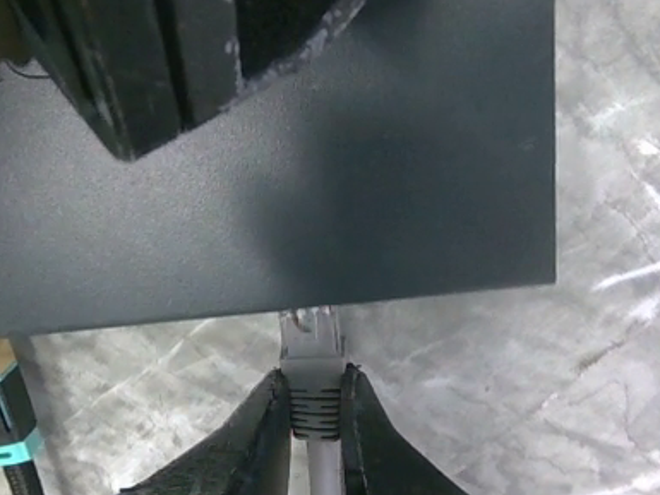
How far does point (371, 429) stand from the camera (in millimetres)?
104

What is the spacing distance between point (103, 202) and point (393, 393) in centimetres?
7.5

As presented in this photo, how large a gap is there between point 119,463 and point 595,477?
0.378 ft

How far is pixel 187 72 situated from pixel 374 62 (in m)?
0.07

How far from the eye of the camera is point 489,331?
0.477ft

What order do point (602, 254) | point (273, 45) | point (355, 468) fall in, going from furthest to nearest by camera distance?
point (602, 254)
point (355, 468)
point (273, 45)

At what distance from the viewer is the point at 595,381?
0.15 metres

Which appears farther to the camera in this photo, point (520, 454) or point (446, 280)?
point (520, 454)

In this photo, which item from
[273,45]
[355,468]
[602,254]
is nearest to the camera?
[273,45]

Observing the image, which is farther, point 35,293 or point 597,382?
point 597,382

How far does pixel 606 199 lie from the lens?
0.14m

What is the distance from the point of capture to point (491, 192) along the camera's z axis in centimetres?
11.7

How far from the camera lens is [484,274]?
0.12 meters

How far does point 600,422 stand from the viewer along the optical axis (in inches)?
5.94

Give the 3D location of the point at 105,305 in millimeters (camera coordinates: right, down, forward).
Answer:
(-41, 11, 124)

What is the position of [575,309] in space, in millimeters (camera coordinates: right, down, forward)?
(52, 13, 143)

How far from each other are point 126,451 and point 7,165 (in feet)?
0.25

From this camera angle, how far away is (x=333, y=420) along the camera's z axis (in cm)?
14.0

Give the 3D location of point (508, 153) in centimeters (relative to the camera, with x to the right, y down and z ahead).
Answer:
(3.0, -1.6, 11.5)

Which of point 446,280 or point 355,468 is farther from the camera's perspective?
point 446,280

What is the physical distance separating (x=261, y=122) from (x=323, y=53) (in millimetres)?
15

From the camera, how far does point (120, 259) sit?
12.2 cm

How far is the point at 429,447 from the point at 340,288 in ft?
0.19
